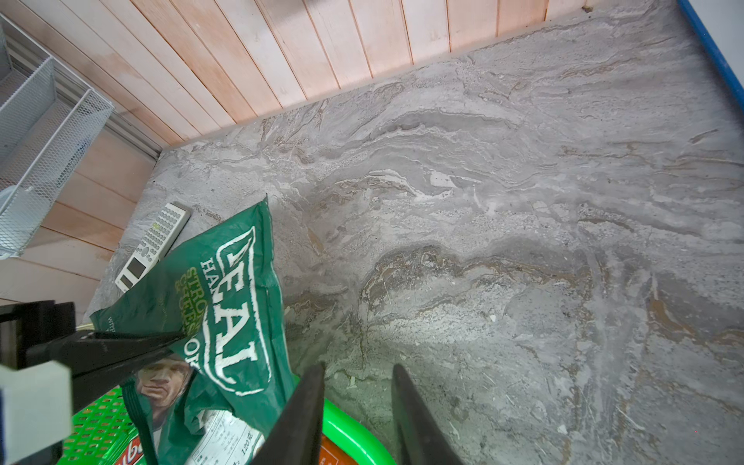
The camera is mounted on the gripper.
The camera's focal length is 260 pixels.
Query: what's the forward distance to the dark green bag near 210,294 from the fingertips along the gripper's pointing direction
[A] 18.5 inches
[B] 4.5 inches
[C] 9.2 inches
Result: B
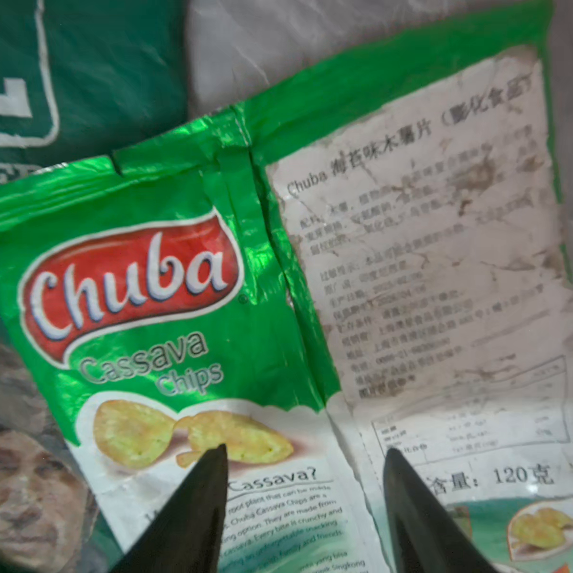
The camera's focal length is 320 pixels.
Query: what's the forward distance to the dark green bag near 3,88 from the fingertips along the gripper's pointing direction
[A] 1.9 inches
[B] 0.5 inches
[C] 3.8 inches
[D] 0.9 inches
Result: A
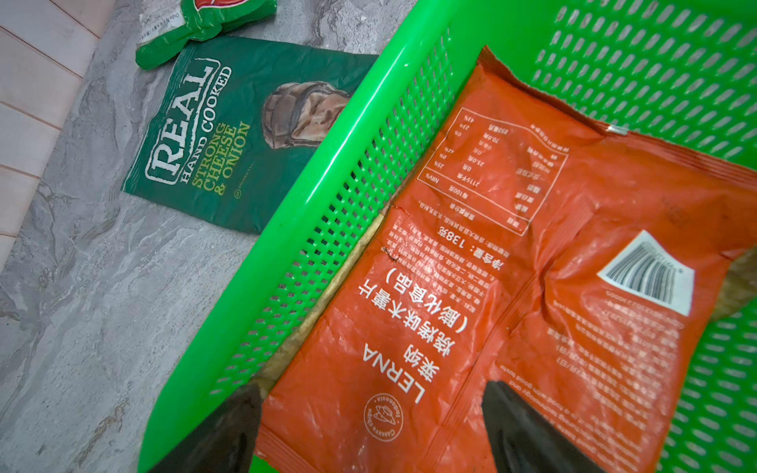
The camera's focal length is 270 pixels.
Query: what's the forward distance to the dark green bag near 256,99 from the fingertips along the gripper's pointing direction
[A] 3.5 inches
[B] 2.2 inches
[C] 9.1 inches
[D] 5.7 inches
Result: C
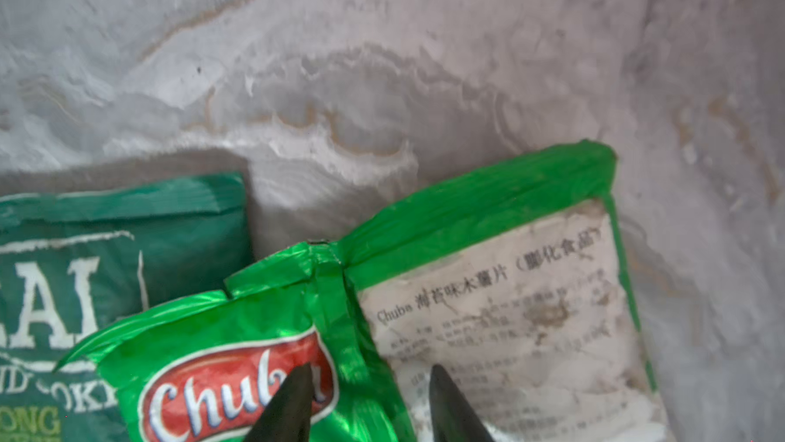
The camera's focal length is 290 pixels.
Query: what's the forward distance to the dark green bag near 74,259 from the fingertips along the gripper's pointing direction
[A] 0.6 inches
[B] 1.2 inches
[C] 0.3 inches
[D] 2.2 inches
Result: B
